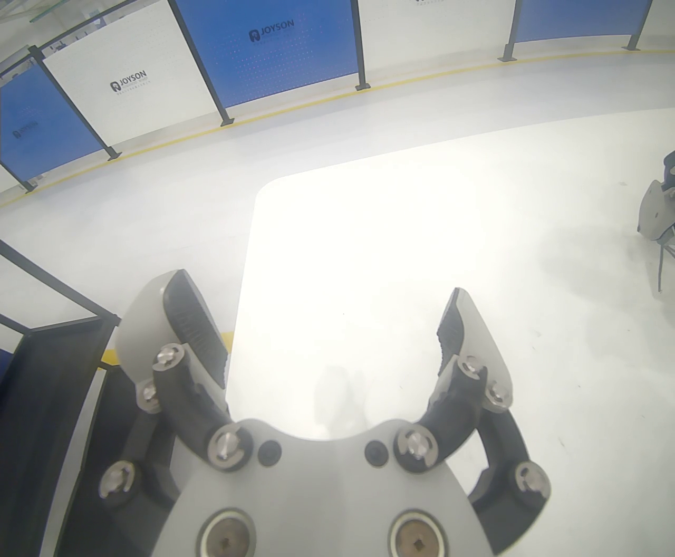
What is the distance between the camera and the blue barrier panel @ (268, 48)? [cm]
228.5cm
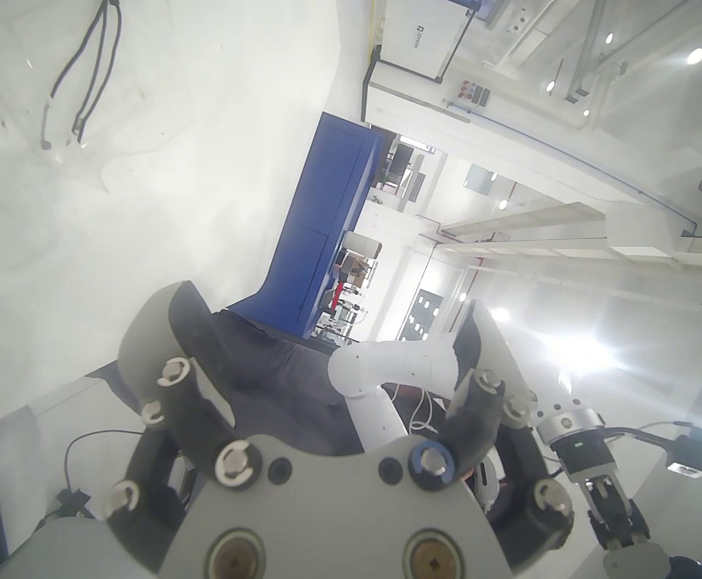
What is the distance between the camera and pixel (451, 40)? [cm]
329.9cm
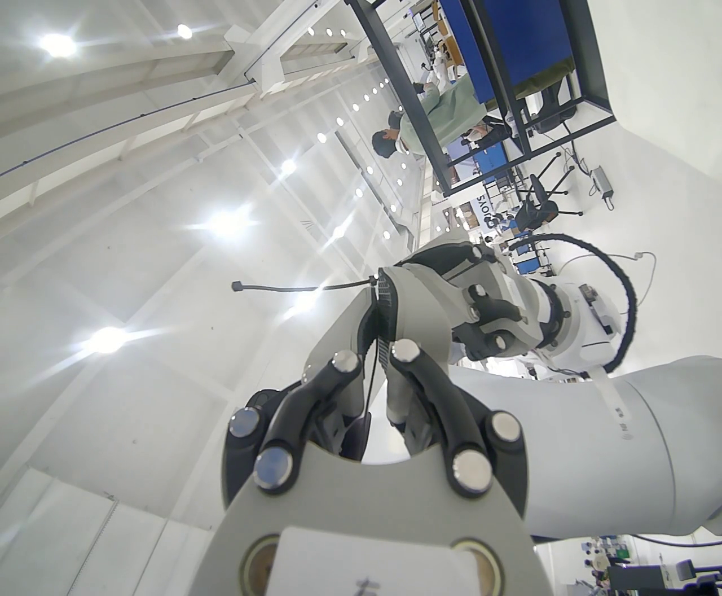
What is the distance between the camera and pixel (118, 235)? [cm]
212.2cm
